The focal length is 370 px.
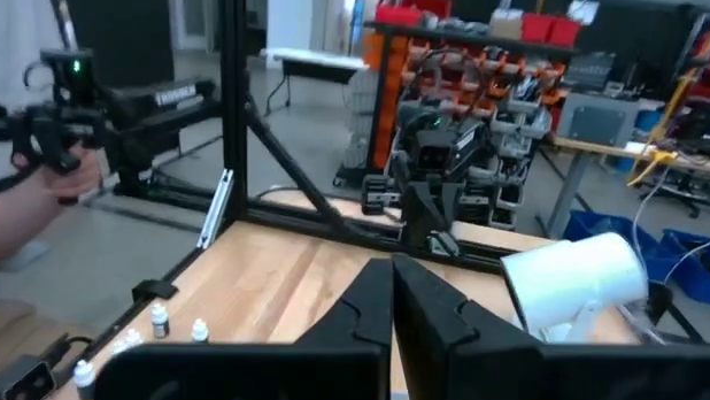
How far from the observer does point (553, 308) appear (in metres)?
0.467

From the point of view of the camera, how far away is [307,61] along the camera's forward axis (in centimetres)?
367.6

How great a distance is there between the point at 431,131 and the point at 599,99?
186.9 centimetres

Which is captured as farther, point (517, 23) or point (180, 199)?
point (517, 23)

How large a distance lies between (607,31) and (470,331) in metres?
4.483

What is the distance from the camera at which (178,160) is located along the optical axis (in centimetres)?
298.0

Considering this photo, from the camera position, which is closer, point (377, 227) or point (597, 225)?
point (377, 227)

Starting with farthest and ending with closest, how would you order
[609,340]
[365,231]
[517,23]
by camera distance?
[517,23] > [365,231] > [609,340]

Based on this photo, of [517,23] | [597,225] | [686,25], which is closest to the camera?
[517,23]

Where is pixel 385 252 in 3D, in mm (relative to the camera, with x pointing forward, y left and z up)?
(708, -58, -99)

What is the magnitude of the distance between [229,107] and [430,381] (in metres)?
0.651

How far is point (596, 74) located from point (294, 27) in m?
3.223

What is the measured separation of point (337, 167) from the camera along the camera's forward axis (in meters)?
3.170

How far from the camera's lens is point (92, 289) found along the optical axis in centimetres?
159.5

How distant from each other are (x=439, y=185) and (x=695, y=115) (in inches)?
105.25

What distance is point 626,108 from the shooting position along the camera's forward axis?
1.885m

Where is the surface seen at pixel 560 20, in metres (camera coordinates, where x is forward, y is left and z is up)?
(1.822, -1.007, 0.883)

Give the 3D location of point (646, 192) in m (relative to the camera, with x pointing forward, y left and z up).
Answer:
(3.419, -2.694, 0.069)

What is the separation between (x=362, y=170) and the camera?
2854mm

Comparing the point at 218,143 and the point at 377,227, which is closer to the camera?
the point at 377,227

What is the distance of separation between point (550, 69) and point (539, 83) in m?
0.081

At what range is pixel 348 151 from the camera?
9.620ft

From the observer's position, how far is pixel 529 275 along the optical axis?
1.578 ft
